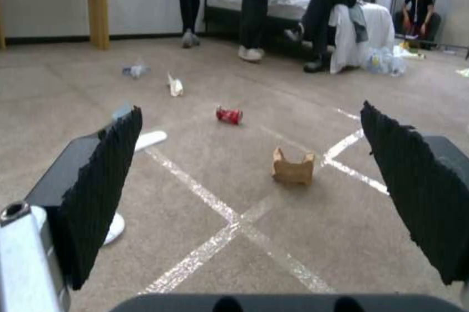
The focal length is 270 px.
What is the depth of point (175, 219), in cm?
77.0
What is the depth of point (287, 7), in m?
2.973
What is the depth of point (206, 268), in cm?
63.8
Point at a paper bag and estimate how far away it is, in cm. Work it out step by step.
Position in the image: (293, 168)
Endpoints: (272, 165), (313, 170)
Size in pixels = sqrt((313 - 272)^2 + (170 - 165)^2) = 41 px
Physical size: about 14.0 cm
Distance from the camera = focal length * physical size / size in pixels = 270 * 14.0 / 41 = 92.2 cm
